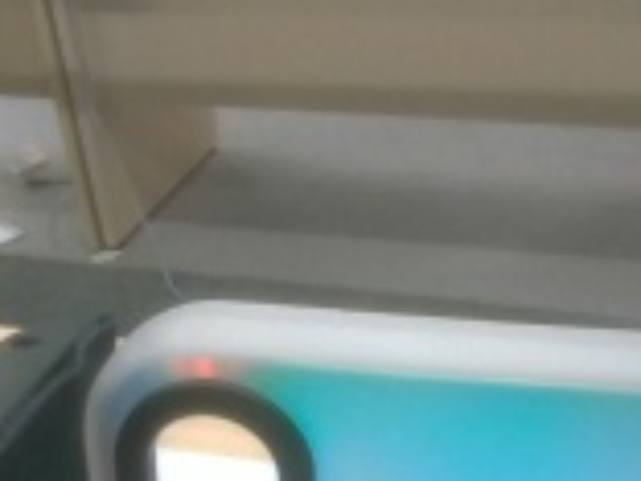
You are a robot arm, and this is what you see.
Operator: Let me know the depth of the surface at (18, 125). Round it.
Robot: 256cm.
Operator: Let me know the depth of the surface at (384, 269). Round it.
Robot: 175cm.
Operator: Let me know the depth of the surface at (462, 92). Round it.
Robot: 156cm.
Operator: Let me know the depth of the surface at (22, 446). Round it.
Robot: 8cm.
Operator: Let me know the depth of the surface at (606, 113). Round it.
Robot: 151cm.
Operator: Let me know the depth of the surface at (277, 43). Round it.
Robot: 160cm.
